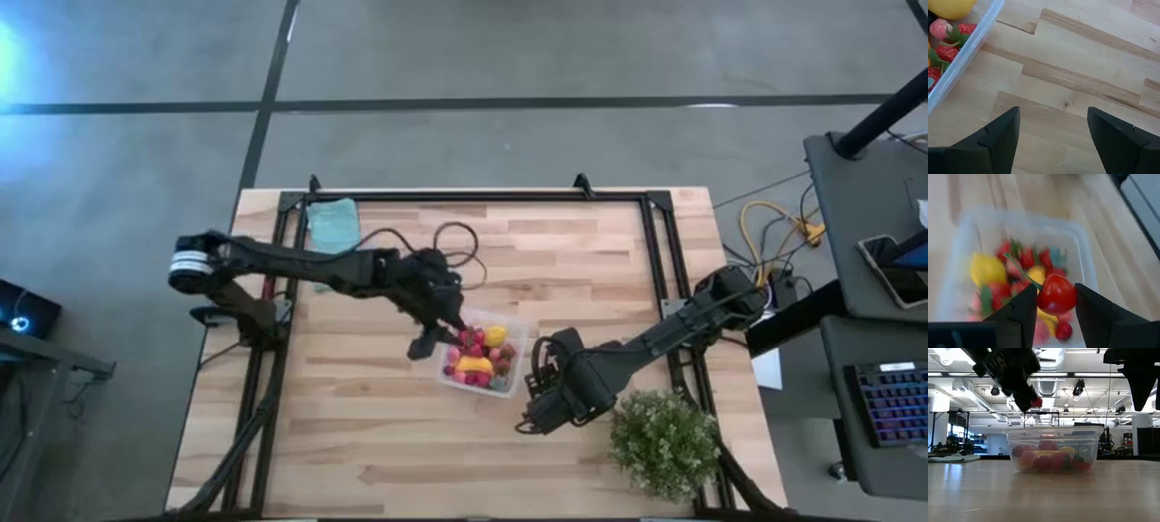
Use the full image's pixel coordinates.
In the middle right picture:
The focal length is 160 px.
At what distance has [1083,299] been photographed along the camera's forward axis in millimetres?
85

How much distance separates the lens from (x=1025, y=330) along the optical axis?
0.068 m

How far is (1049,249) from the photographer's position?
246mm

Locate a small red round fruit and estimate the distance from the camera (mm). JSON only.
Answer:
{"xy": [1056, 294], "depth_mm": 96}

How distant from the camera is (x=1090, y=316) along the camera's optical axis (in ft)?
0.250

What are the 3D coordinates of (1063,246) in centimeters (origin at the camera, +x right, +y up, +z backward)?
(3.8, 2.9, -30.5)

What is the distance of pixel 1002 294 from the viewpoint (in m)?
0.199

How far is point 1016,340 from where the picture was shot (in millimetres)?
54

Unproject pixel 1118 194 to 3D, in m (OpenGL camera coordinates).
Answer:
(0.204, 0.183, -0.432)

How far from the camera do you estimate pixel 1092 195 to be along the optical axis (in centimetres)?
40.1

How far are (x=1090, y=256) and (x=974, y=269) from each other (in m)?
0.212

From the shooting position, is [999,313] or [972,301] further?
[972,301]

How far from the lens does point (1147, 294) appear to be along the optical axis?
0.993 ft

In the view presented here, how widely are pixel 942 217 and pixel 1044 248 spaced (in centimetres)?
18.5

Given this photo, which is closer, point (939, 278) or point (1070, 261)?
point (939, 278)

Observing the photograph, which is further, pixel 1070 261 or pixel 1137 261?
pixel 1137 261

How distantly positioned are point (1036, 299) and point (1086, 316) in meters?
0.034

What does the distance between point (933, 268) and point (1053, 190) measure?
0.975 feet
